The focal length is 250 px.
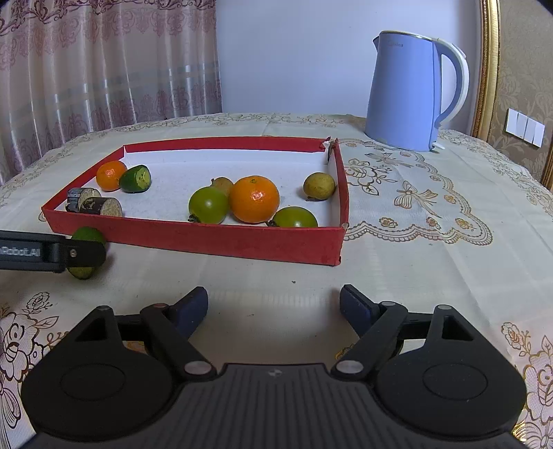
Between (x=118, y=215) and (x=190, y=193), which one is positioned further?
(x=190, y=193)

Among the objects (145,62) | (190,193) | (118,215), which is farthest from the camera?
(145,62)

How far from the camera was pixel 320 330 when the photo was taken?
0.14 m

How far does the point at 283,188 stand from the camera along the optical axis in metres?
0.27

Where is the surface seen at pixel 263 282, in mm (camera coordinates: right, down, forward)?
(-8, 35, 173)

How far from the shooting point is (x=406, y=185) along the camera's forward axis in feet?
0.95

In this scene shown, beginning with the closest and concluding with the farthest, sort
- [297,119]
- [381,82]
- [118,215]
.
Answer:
[118,215] → [381,82] → [297,119]

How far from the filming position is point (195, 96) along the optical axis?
1.16 meters

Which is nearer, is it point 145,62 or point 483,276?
point 483,276

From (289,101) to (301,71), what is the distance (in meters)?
0.15

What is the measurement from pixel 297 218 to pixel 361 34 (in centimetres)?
102.1

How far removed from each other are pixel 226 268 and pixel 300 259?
5.3 cm

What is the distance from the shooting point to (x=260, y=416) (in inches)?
1.62

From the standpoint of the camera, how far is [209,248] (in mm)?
187

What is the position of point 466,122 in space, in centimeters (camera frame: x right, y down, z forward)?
(71.8, -40.2, 71.0)

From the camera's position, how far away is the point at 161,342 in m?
0.07

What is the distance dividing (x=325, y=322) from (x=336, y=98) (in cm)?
106.8

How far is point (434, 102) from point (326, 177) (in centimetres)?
32.5

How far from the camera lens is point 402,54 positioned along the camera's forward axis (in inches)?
13.19

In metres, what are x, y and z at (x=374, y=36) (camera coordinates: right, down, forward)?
(0.393, -0.759, 0.747)

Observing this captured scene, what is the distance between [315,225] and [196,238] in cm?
8.6

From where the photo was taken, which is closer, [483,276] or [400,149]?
[483,276]

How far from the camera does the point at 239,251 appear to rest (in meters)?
0.18
